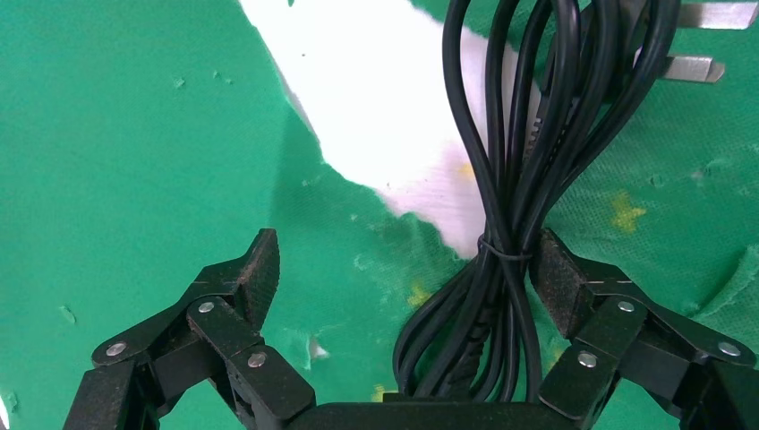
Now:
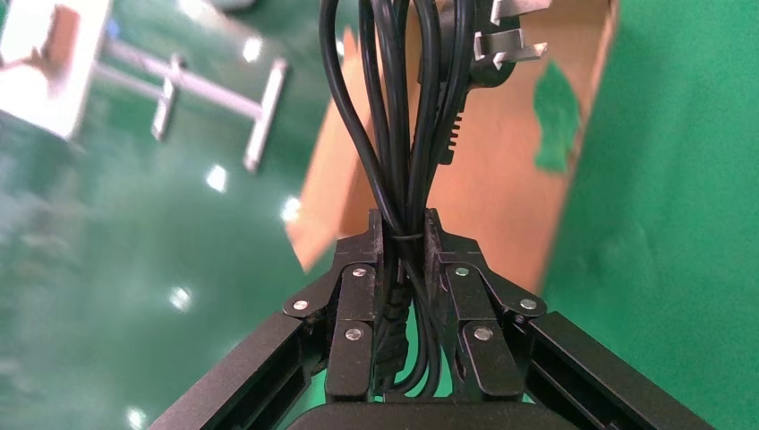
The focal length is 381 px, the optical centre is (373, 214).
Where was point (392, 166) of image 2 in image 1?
moved
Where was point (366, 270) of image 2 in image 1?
on the gripper
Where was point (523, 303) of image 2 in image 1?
on the gripper
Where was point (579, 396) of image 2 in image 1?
on the gripper
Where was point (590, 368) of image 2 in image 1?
on the gripper
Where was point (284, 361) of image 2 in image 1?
on the gripper
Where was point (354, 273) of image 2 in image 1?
on the gripper
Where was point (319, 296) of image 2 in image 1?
on the gripper
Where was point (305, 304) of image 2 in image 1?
on the gripper
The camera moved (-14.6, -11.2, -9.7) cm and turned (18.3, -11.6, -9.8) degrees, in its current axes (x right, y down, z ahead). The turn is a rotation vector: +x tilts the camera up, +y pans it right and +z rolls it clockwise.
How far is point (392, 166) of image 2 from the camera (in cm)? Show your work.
Match in image 1: it moved, so can't triangulate
Depth by eye ~ 14.5 cm
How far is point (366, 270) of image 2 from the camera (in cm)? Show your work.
Match in image 1: it moves with the camera, so can't triangulate
Depth by eye ~ 12.0 cm
